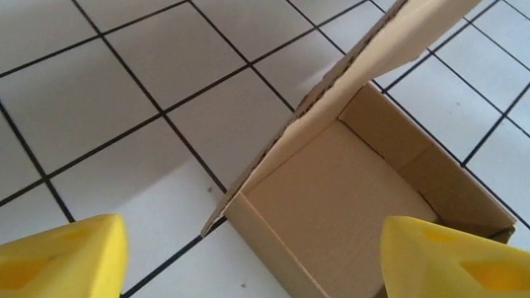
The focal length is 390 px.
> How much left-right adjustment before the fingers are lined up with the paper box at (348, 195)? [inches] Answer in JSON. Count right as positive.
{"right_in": 3.2}
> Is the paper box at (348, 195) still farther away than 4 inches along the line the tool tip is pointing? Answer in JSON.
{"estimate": true}
